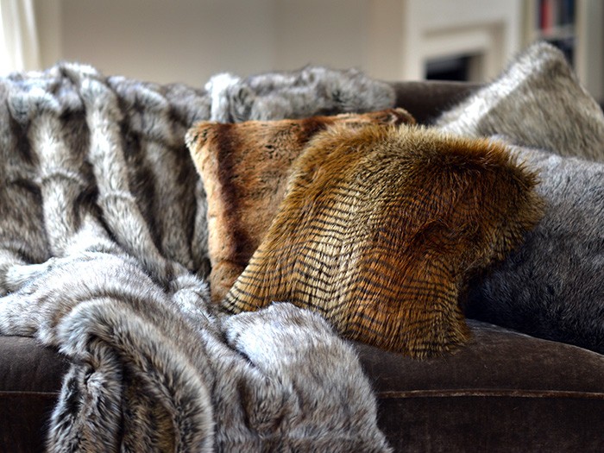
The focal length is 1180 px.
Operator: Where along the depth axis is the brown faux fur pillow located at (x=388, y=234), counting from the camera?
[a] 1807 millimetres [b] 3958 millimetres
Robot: a
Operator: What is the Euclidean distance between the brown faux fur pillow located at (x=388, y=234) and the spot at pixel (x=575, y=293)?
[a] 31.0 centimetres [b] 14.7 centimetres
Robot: a
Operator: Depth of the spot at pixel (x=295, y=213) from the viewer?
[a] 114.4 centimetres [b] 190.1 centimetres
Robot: b
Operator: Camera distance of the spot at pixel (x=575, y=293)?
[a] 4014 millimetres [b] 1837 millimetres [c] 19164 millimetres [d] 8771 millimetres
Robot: b
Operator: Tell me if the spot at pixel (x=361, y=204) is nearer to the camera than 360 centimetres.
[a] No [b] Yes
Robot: b
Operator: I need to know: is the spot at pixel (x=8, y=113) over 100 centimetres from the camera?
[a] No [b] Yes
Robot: b
